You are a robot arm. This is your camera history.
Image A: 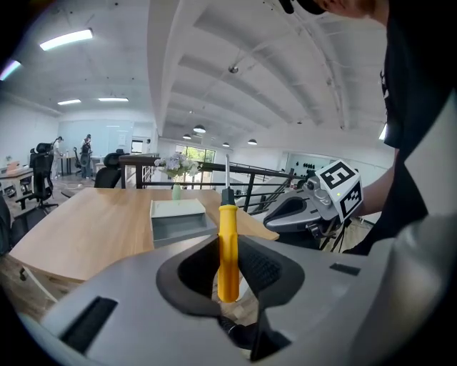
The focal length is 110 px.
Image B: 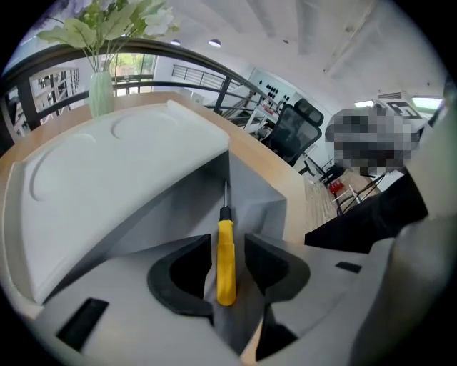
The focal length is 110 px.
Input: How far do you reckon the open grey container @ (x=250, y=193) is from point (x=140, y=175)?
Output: About 0.5 ft
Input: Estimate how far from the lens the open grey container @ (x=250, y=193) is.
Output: About 0.6 ft
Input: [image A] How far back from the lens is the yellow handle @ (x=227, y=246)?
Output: About 0.3 ft
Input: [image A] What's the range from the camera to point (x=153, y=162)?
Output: About 2.7 ft
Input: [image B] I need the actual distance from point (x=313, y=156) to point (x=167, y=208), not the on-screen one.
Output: About 13.9 ft
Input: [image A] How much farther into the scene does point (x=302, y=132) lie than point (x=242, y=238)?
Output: About 15.3 ft
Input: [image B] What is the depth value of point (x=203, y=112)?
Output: About 1.3 ft
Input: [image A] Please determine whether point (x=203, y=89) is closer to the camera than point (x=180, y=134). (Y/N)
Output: Y
